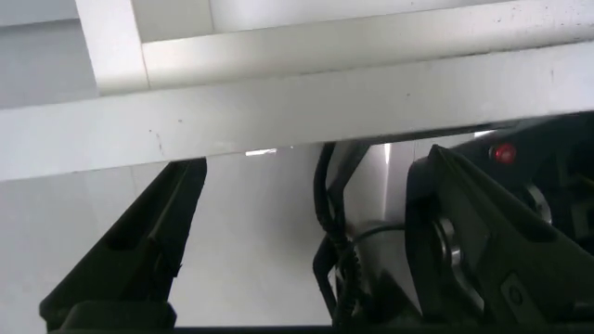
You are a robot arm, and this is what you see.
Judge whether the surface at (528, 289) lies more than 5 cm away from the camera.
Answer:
Yes.
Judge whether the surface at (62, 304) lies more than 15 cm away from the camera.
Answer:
No.
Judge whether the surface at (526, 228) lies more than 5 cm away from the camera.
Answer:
Yes.
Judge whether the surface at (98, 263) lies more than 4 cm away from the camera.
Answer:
Yes.
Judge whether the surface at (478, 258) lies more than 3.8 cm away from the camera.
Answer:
Yes.
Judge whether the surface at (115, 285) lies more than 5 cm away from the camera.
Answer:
Yes.
